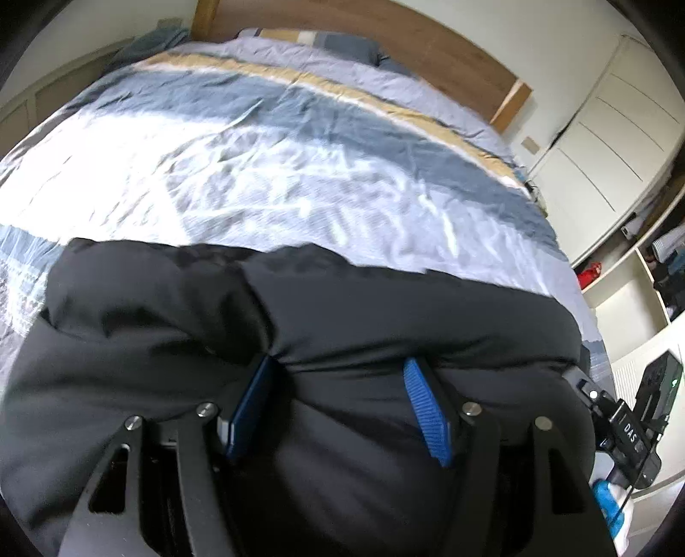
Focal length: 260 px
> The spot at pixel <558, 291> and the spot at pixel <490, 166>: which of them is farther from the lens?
the spot at pixel <490, 166>
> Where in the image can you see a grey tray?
I don't see the grey tray anywhere in the frame.
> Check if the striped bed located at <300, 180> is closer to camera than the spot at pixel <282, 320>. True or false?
false
